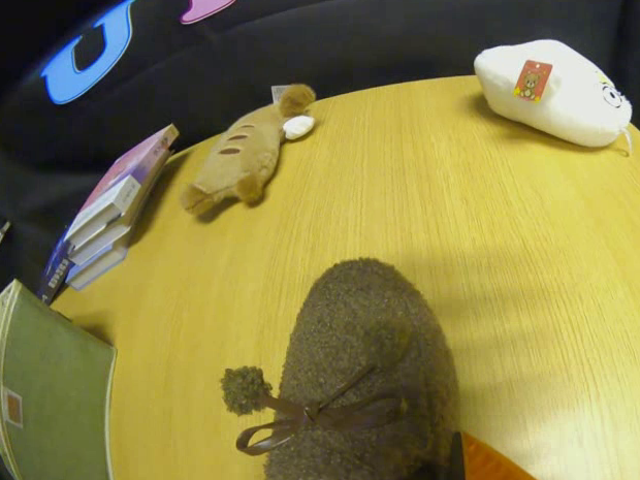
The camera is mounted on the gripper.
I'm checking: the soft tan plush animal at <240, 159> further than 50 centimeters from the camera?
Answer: No
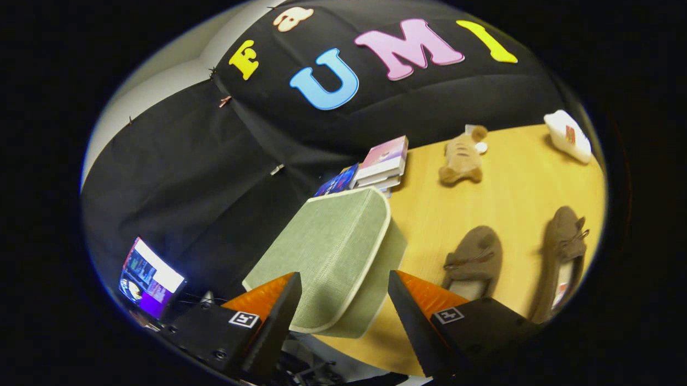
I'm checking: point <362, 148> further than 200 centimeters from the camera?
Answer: No
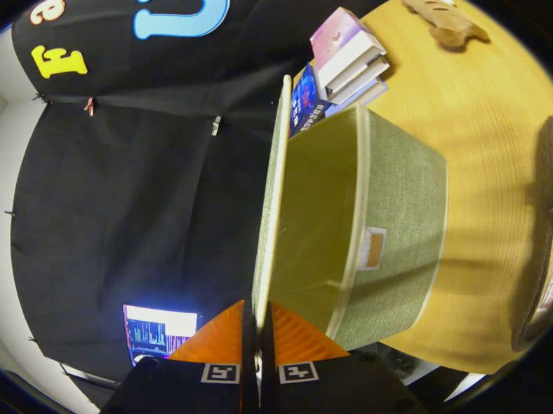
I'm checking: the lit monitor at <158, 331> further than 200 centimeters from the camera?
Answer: No
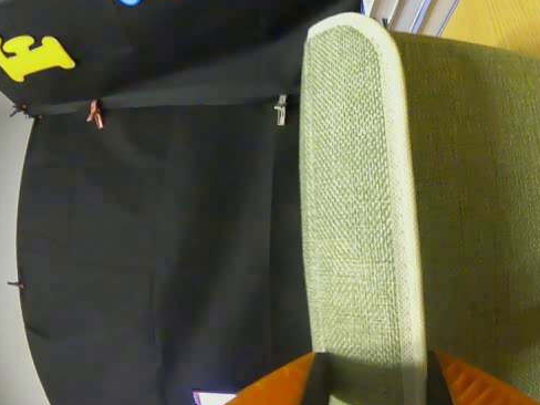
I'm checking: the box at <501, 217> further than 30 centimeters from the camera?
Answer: No
